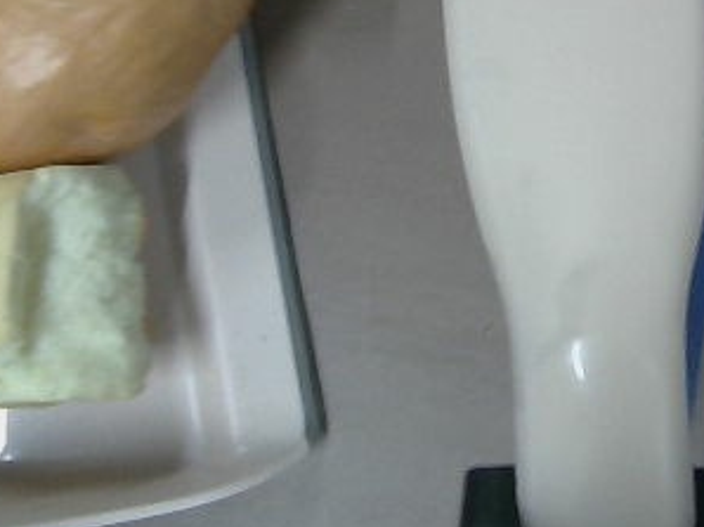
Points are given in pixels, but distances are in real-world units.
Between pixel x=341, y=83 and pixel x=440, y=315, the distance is 2.6 inches.
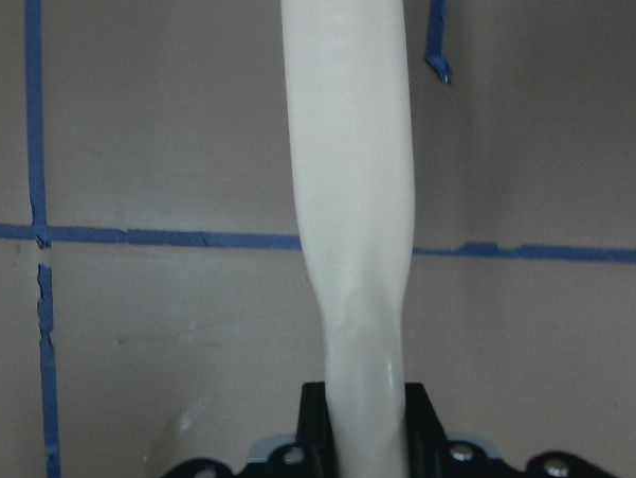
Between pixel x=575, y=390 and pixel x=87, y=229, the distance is 13.9 inches.
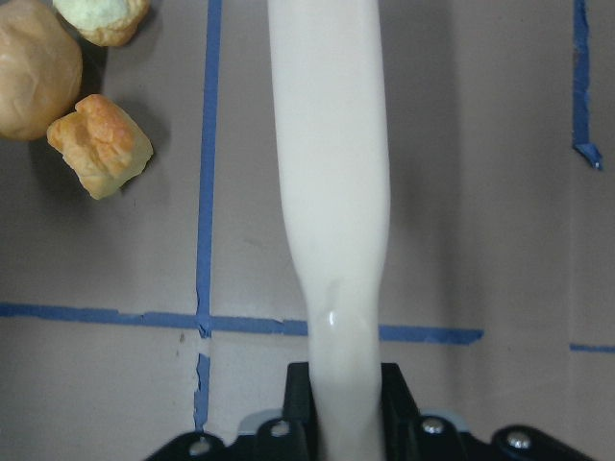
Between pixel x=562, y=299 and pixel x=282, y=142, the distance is 8.6 inches.
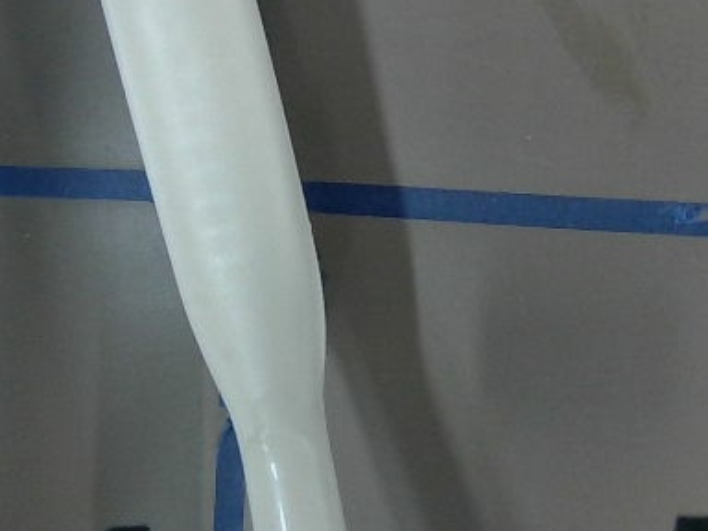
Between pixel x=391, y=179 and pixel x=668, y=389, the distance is 4.2 inches.
